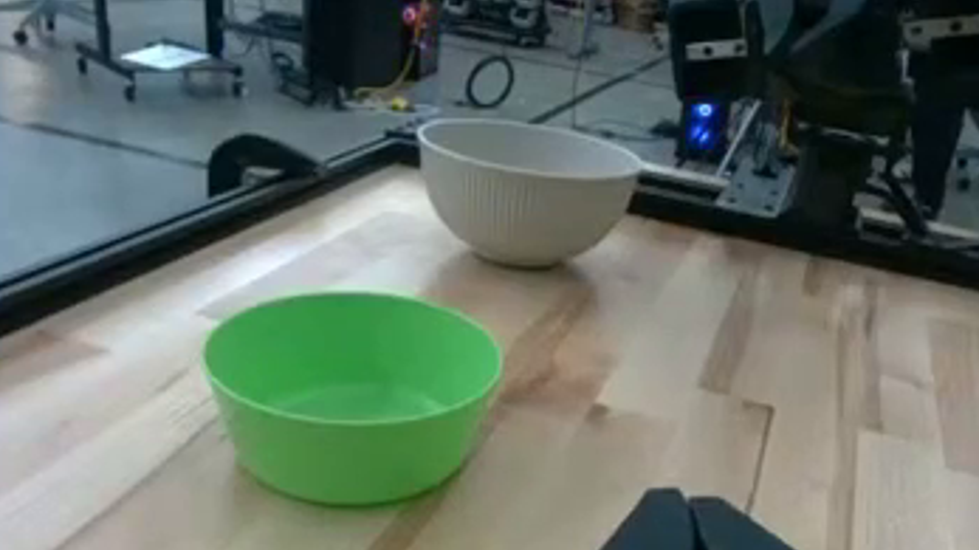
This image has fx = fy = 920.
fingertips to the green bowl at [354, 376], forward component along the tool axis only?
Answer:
30.3 centimetres.
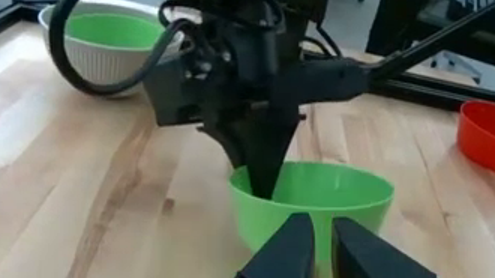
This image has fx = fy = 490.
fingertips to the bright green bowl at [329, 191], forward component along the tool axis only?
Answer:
26.0 centimetres.
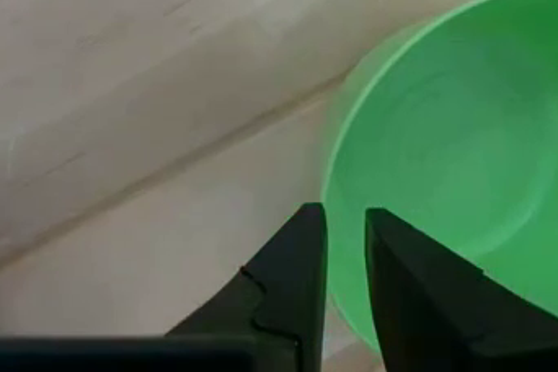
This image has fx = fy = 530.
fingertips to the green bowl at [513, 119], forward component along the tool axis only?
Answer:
8.1 centimetres.
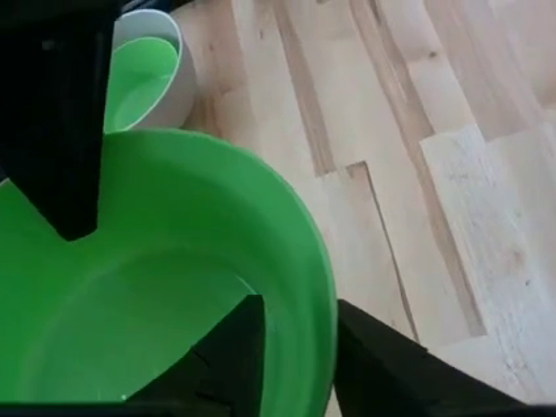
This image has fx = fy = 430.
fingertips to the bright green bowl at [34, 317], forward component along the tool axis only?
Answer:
3.4 centimetres.
